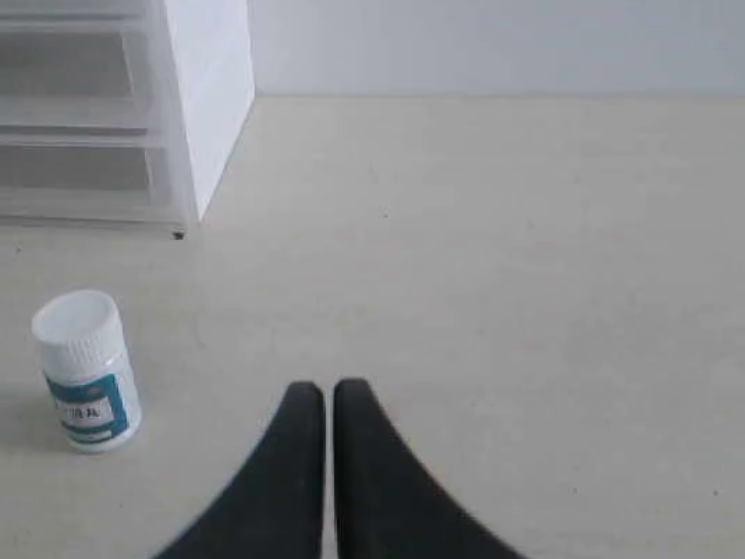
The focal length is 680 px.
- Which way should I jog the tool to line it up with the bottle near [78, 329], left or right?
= left
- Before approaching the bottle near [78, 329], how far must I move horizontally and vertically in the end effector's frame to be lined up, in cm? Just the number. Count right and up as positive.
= [-10.8, -6.8]
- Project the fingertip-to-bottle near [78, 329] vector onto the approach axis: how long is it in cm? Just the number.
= 16.8
